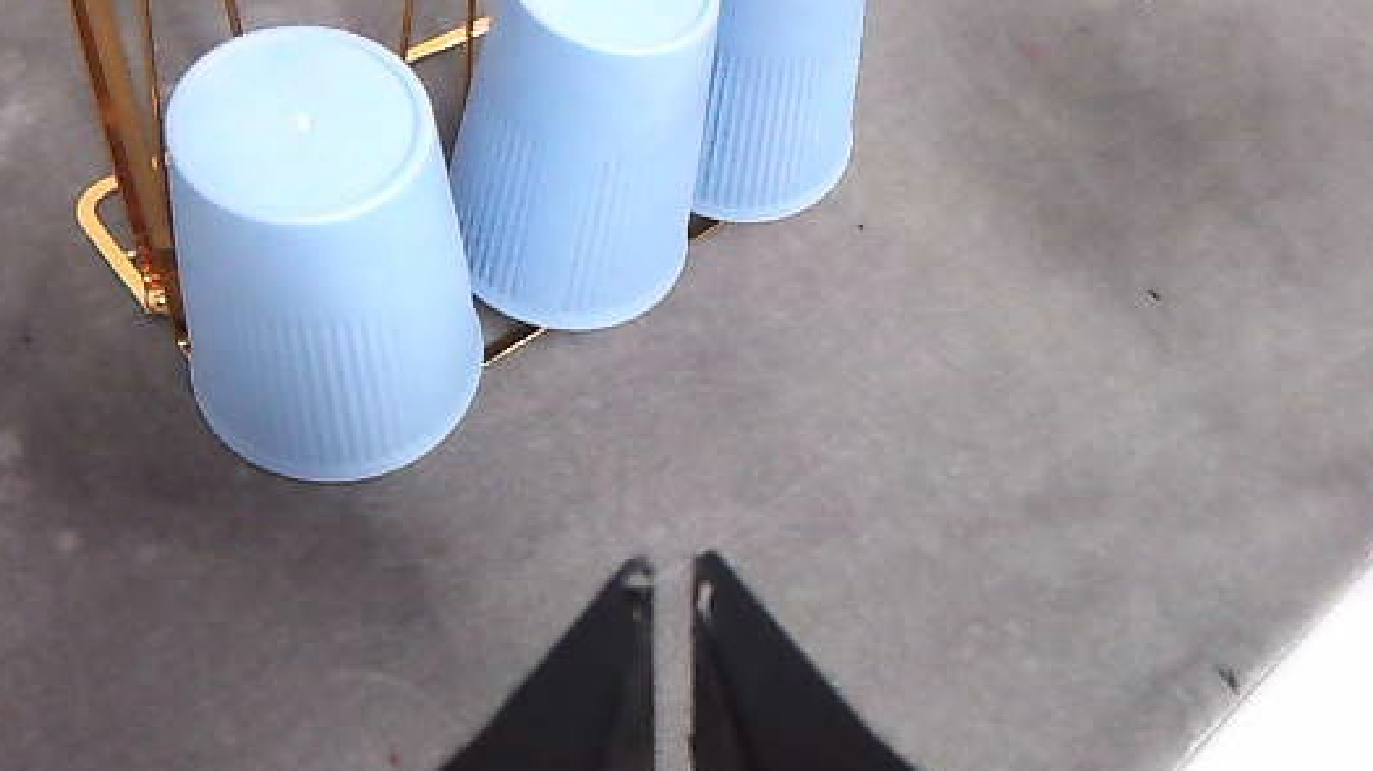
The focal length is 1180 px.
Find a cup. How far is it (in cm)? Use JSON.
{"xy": [336, 346], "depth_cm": 28.8}
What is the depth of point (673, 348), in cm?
43.3
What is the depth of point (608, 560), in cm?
38.6
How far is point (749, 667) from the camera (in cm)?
9.6
